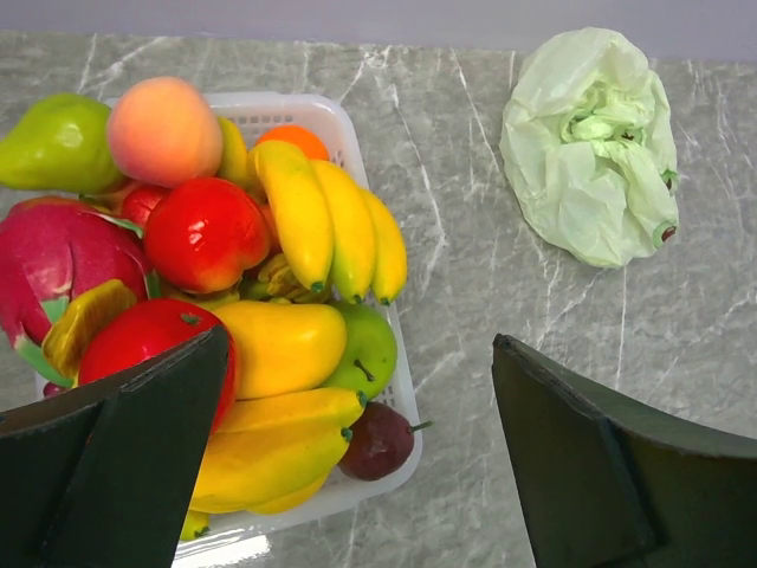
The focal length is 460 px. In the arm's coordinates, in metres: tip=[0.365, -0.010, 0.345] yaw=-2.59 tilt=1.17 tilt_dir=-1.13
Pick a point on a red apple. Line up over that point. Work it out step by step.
Red apple: pixel (205, 233)
Spot straight below the gripper: (312, 378)
Error right in the image ~ -0.070 m
Error up in the image ~ 0.082 m
Image right, in the arm's axes = (cos(yaw), sin(yaw)) = (cos(-2.59), sin(-2.59)) = (-0.852, -0.524)
Image up, in the arm's axes = (-sin(yaw), cos(yaw)) = (0.524, -0.852)
Move = error right * image right + error up * image up = -0.070 * (-0.852, -0.524) + 0.082 * (0.524, -0.852) = (0.103, -0.033) m
Target = tip + move = (0.365, -0.010) + (0.103, -0.033) = (0.468, -0.043) m
Distance to move = sqrt(0.103**2 + (-0.033)**2) = 0.108 m
Already lined up (within 0.02 m)? 0.108 >= 0.02, so no
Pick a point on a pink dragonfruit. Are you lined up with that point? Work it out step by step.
Pink dragonfruit: pixel (49, 255)
Spot straight below the gripper: (312, 378)
Error right in the image ~ -0.155 m
Error up in the image ~ 0.063 m
Image right, in the arm's axes = (cos(yaw), sin(yaw)) = (cos(-2.59), sin(-2.59)) = (-0.852, -0.524)
Image up, in the arm's axes = (-sin(yaw), cos(yaw)) = (0.524, -0.852)
Move = error right * image right + error up * image up = -0.155 * (-0.852, -0.524) + 0.063 * (0.524, -0.852) = (0.165, 0.028) m
Target = tip + move = (0.365, -0.010) + (0.165, 0.028) = (0.530, 0.018) m
Distance to move = sqrt(0.165**2 + 0.028**2) = 0.167 m
Lined up (within 0.02 m)? 0.167 >= 0.02, so no
